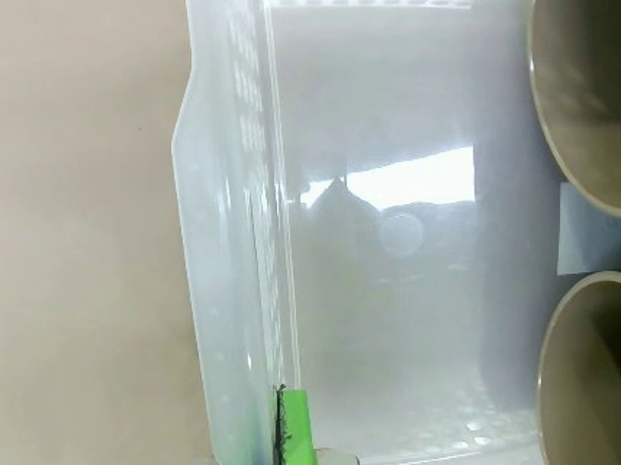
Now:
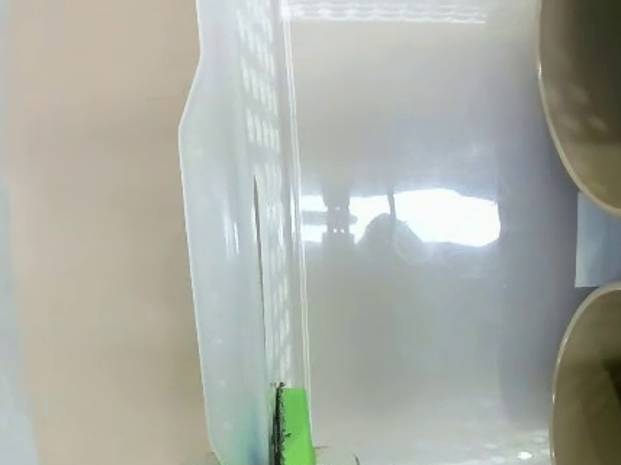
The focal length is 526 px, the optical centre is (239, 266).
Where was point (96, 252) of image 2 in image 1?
out of view
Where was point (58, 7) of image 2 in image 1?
out of view
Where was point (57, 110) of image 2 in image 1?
out of view
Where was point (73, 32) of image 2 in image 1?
out of view
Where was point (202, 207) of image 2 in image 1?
moved
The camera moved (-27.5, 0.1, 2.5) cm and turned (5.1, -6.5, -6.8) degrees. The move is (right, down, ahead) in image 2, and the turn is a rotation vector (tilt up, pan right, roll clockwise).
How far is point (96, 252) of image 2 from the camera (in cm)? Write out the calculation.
Match in image 1: out of view, so can't triangulate
Depth: about 21.8 cm
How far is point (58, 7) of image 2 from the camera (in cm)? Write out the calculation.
Match in image 1: out of view, so can't triangulate
Depth: about 20.2 cm
